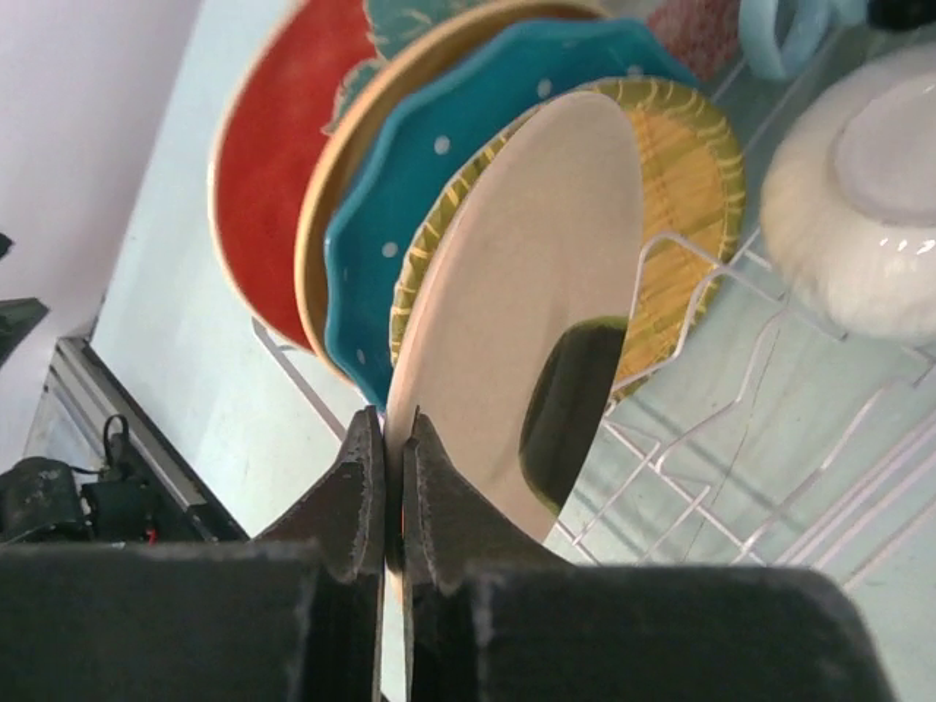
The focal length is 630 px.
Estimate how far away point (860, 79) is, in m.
0.23
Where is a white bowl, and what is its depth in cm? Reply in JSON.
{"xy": [891, 193], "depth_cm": 21.3}
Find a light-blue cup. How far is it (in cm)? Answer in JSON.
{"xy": [778, 57], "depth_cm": 26.4}
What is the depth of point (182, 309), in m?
0.65
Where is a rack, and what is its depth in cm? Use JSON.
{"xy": [787, 449], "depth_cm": 30.3}
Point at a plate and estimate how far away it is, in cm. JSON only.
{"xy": [515, 332], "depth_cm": 17.5}
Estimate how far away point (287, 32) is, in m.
0.23
